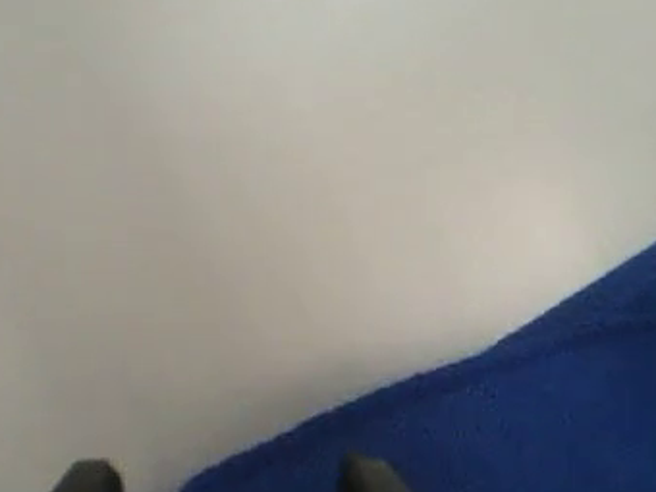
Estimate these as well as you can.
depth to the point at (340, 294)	0.20 metres
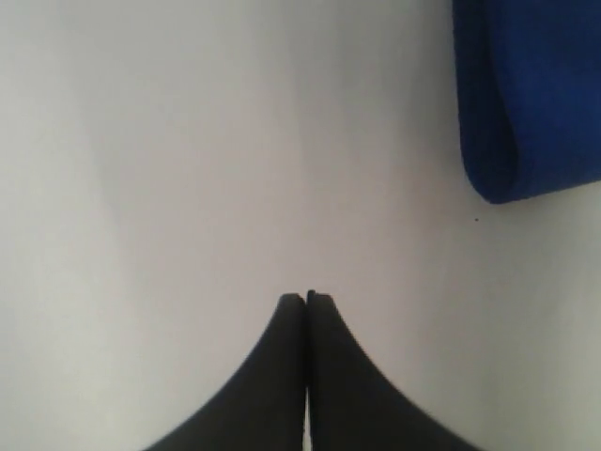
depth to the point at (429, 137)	0.18 metres
